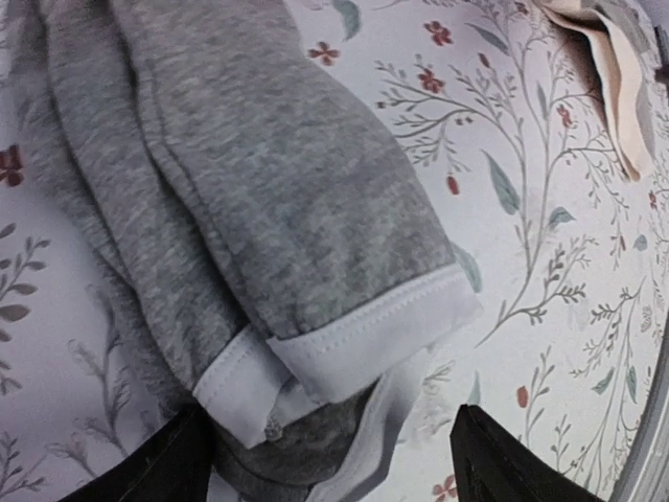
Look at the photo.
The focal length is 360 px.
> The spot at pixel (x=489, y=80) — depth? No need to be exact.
Its depth is about 16 centimetres.
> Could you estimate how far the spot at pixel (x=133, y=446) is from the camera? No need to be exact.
Somewhere near 9 centimetres.
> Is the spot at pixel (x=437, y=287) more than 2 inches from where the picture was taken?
Yes.
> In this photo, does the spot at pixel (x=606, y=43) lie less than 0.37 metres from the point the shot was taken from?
Yes.
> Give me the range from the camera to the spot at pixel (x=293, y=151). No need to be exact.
Depth: 9 centimetres.
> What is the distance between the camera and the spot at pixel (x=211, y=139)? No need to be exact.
Close to 9 centimetres.
